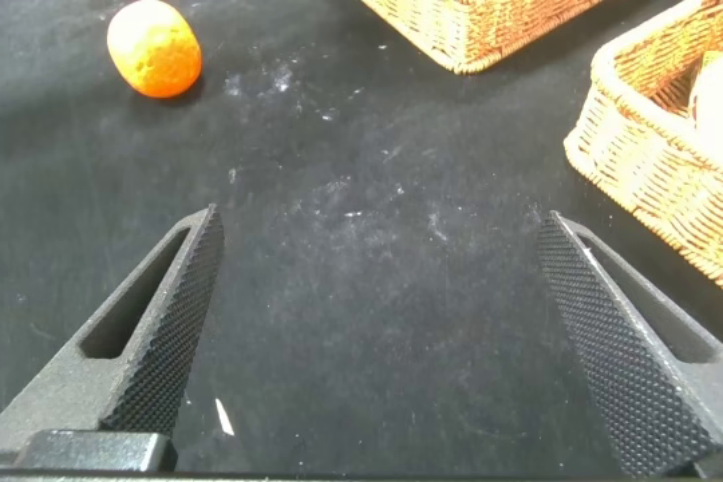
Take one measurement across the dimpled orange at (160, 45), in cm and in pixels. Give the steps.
Real size ~ 6.8 cm
Edges: (118, 68), (190, 29)
Apparent size = sqrt((190 - 118)**2 + (68 - 29)**2) = 82 px
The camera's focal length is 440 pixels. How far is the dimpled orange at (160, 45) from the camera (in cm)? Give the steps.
Depth = focal length * real size / apparent size = 440 * 6.8 / 82 = 36.5 cm
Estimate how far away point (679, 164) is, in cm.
21.4
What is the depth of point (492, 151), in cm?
30.2
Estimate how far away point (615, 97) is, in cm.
22.6
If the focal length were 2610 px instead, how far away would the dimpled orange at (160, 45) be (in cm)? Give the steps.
Depth = focal length * real size / apparent size = 2610 * 6.8 / 82 = 216.4 cm
